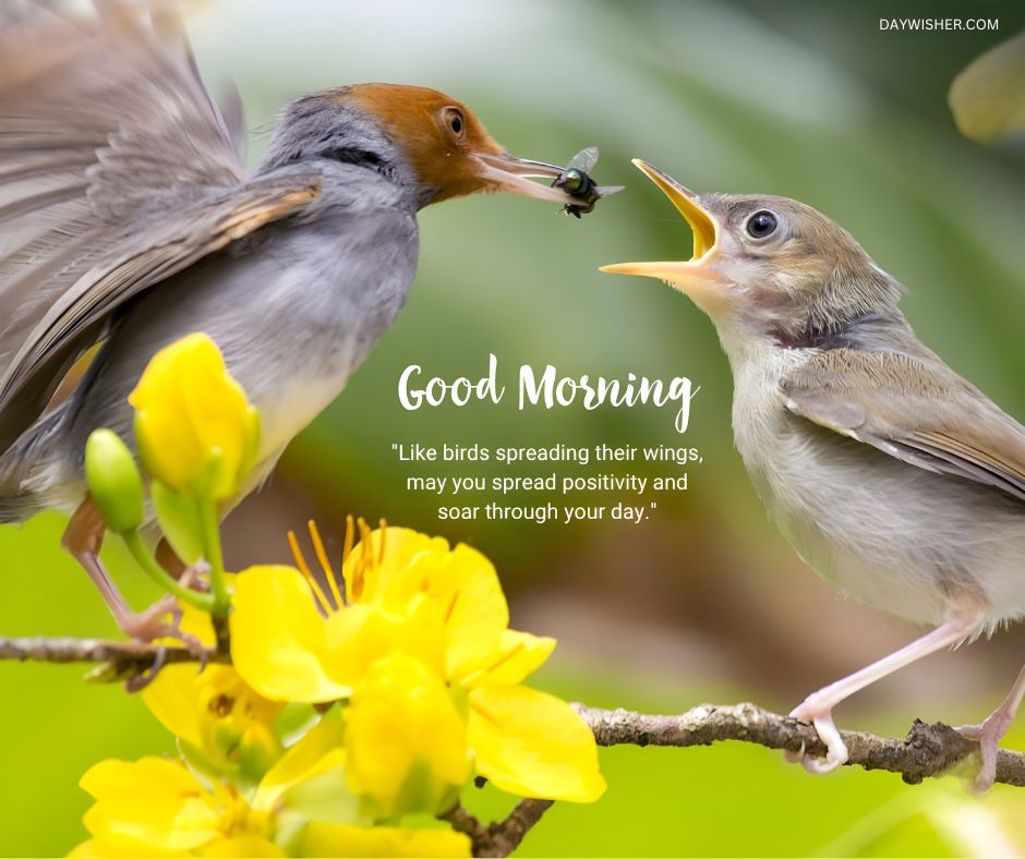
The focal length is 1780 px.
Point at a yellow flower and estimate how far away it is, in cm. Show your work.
Pixel: (427, 631)
Edge pixels: (251, 569), (594, 746)
Span in the image = sqrt((594 - 251)^2 + (746 - 569)^2) = 386 px
True span: about 3.8 cm
Depth = focal length * true span / span in the image = 1780 * 3.8 / 386 = 17.5 cm
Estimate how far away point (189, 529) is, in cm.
16.5
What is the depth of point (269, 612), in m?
0.166
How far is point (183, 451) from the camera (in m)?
0.162
